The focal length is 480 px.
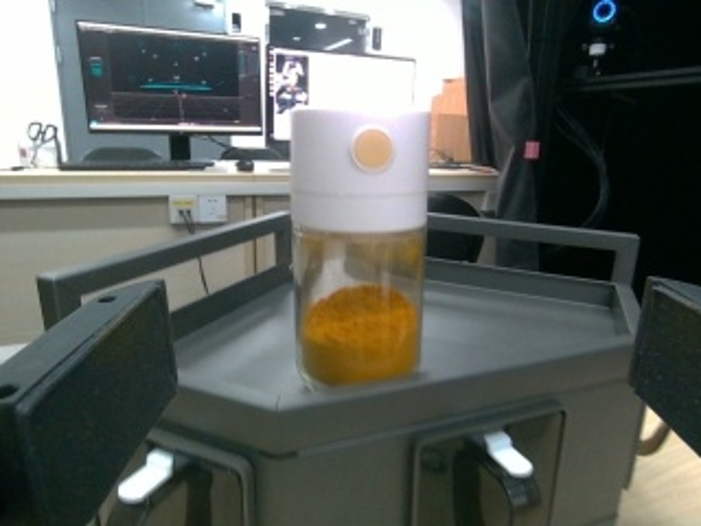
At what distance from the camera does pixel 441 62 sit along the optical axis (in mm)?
3256

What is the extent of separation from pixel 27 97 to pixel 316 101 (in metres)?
2.152

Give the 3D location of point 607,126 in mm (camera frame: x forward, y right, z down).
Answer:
(1437, 784, -418)

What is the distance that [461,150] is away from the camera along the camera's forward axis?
8.980 ft

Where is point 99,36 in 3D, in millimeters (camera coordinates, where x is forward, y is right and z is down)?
(1580, -834, -754)

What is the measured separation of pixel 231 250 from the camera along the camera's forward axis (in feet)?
5.205

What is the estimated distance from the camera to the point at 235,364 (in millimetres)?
257

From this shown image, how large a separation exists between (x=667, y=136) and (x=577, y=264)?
17.82 inches

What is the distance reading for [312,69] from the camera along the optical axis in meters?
1.818

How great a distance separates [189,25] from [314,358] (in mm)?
3726

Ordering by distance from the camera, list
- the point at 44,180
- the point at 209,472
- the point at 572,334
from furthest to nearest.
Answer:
the point at 44,180 > the point at 572,334 > the point at 209,472

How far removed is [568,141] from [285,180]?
931mm

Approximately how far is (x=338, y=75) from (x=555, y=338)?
1.742 metres

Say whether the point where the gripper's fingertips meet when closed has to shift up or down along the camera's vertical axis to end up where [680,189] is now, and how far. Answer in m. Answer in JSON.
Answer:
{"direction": "up", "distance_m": 0.209}

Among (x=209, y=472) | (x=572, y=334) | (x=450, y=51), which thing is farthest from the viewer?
(x=450, y=51)

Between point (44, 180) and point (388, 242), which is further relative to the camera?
point (44, 180)

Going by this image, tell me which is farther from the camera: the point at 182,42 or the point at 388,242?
the point at 182,42

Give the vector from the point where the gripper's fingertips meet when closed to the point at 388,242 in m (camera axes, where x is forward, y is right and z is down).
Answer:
(0.083, 0.005, -0.016)

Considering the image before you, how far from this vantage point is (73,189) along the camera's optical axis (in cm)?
135.6

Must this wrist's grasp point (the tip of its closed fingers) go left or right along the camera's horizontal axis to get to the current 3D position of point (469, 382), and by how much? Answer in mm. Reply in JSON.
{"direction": "right", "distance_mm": 37}

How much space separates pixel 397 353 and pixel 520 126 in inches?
58.95

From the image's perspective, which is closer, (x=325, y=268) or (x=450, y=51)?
(x=325, y=268)

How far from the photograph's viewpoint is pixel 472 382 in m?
0.190

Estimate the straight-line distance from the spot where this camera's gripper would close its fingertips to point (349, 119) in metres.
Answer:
0.095

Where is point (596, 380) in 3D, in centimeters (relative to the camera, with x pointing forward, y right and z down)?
(21.5, 11.2, 5.3)

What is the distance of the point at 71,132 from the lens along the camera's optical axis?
302.6 cm

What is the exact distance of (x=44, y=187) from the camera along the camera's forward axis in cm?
132.2
